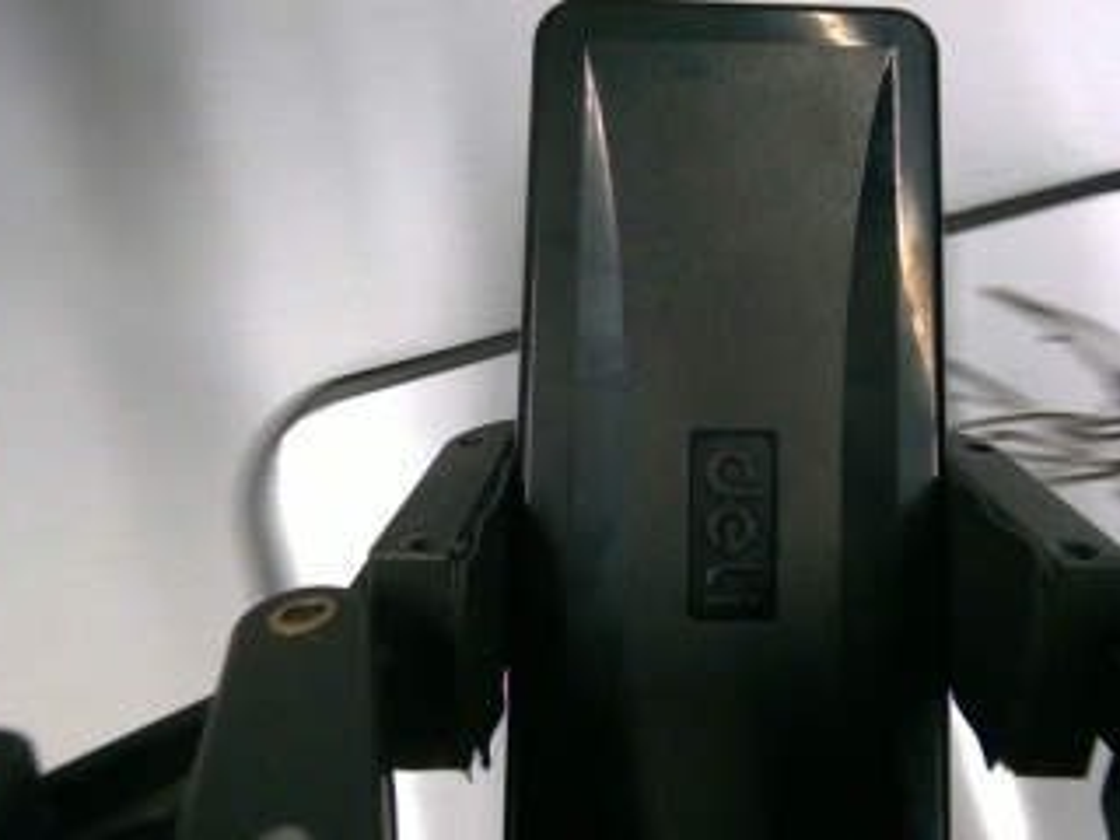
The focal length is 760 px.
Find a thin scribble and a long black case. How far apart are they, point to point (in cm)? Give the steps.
Thin scribble: pixel (1118, 446), depth: about 11.6 cm
Long black case: pixel (726, 694), depth: about 7.5 cm
Offset across the image: about 6.9 cm
Depth offset = 11.6 - 7.5 = 4.1 cm
Total distance = sqrt(offset across the image^2 + depth offset^2) = sqrt(6.9^2 + 4.1^2) = 8.0 cm
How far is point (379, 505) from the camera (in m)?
0.110
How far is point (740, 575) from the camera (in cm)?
7.6
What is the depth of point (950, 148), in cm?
12.3
